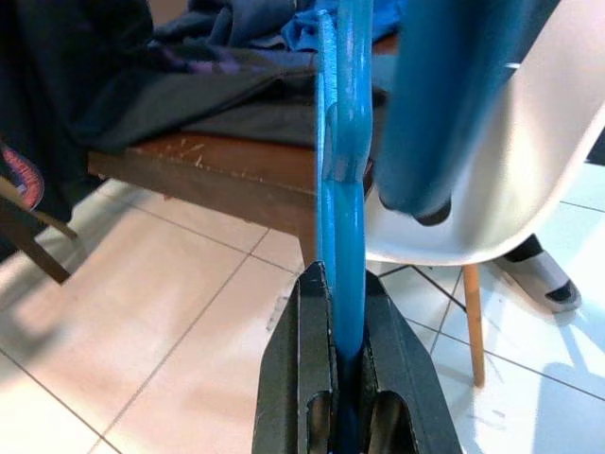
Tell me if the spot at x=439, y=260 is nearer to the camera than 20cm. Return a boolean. false
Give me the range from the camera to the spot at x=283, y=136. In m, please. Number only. 0.291
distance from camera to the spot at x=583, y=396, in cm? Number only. 75.3
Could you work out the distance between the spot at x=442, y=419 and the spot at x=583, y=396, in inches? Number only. 36.5
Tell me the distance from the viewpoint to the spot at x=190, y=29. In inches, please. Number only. 17.0
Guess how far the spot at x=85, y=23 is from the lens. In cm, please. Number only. 33.0
